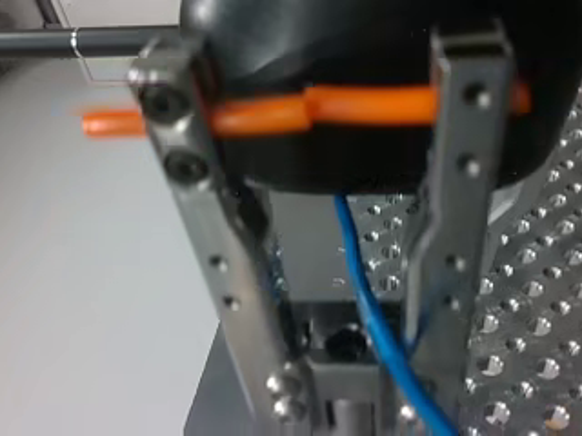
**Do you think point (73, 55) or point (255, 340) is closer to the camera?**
point (255, 340)

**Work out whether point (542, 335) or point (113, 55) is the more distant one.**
point (113, 55)

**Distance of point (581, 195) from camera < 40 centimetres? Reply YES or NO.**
YES

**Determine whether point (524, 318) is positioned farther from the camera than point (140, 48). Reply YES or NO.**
NO

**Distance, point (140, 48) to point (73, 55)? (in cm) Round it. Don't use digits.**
eight centimetres

